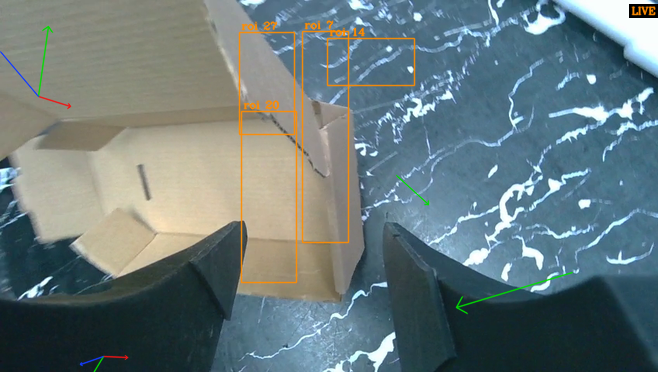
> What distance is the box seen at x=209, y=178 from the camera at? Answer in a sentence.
The distance between the camera and the box seen at x=209, y=178 comes out to 24.6 cm.
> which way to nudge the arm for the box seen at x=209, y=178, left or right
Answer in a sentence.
To reach the box seen at x=209, y=178, the hand has to go left.
